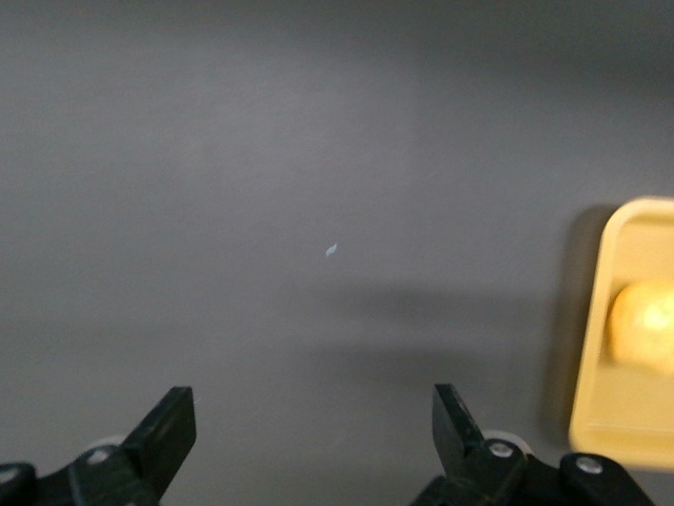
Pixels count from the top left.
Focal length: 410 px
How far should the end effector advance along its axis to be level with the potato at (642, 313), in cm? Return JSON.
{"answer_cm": 20.5}
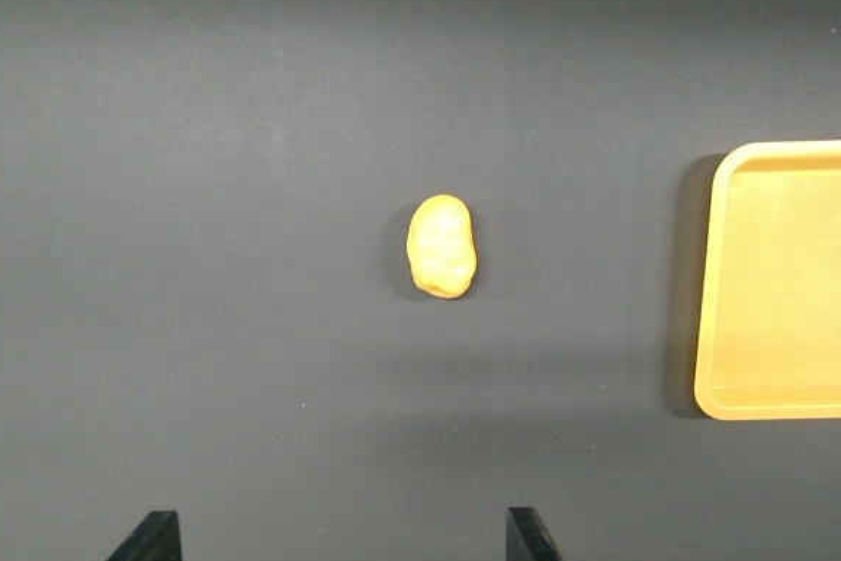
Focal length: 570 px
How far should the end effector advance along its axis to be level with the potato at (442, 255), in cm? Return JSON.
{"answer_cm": 34.4}
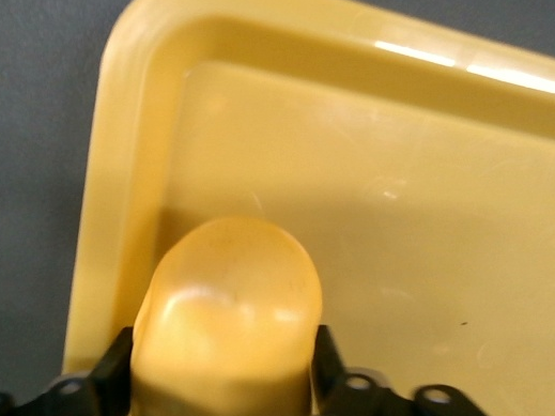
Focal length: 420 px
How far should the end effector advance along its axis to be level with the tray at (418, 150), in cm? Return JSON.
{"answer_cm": 1.7}
